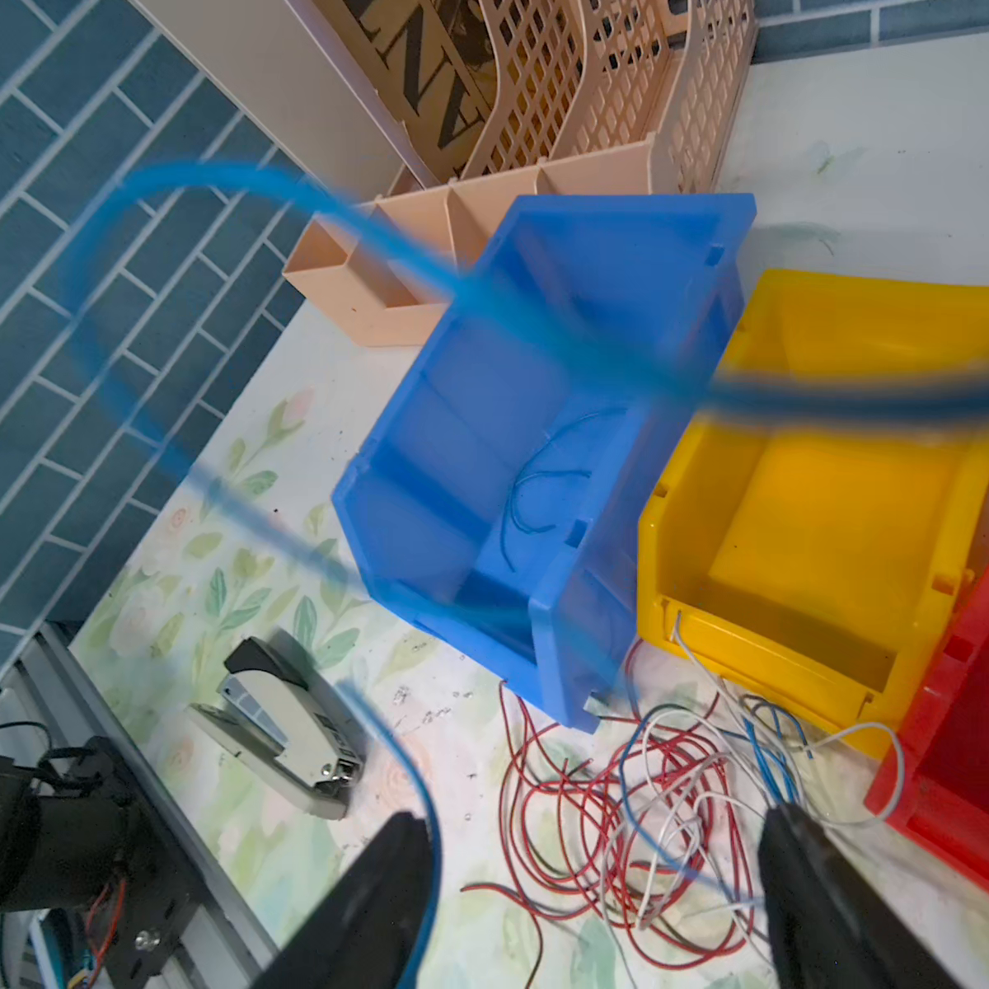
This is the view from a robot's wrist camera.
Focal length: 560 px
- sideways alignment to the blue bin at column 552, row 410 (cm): 2.2 to the left
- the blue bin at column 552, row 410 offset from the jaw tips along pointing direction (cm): 32.3
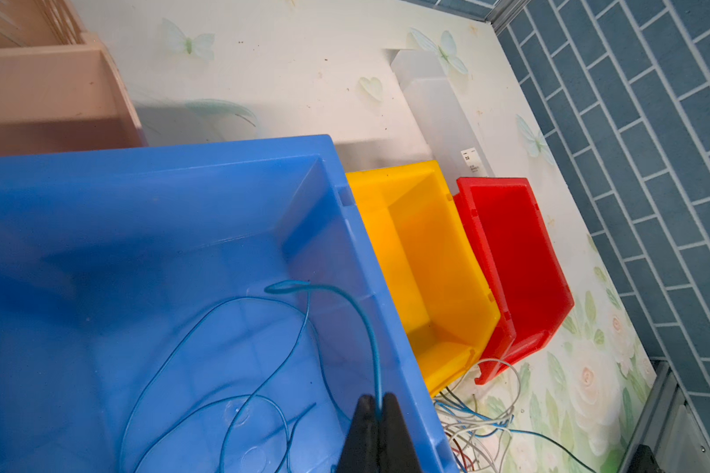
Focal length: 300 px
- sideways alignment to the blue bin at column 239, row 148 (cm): 6.7 to the left
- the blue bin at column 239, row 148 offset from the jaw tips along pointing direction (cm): 8.2
